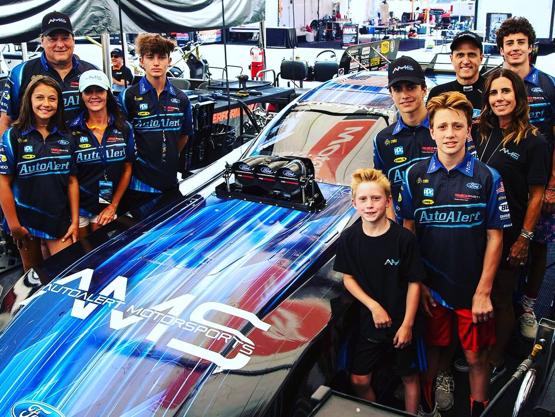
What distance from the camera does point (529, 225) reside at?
3.30m

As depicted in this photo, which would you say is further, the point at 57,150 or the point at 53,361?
the point at 57,150

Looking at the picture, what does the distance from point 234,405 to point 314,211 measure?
4.88 ft

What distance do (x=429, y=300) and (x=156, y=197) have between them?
2197 millimetres

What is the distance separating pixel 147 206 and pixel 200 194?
41cm

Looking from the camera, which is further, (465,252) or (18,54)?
(18,54)

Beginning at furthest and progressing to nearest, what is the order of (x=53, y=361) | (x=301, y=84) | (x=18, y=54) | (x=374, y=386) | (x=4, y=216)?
(x=18, y=54)
(x=301, y=84)
(x=4, y=216)
(x=374, y=386)
(x=53, y=361)

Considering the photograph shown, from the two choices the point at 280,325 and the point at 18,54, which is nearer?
the point at 280,325

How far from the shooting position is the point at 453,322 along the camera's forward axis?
315cm

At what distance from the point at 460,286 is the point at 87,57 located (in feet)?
56.9

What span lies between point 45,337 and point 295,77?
18.6 ft

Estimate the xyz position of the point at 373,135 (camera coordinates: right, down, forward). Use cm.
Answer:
(64, -49, 409)

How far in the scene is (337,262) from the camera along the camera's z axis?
9.72ft

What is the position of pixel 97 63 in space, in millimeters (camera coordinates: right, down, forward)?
(-4983, -4013, 17023)

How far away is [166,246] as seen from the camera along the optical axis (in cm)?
341

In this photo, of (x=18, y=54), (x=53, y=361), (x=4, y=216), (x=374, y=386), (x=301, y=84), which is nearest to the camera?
(x=53, y=361)

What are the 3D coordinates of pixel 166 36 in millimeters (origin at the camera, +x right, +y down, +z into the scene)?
(-2801, -4349, 15521)

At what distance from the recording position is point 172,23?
7174 mm

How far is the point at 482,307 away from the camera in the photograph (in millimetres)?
2927

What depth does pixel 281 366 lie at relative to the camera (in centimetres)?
256

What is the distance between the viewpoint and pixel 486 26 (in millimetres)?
19657

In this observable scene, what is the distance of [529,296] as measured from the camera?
156 inches

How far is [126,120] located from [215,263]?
1.53m
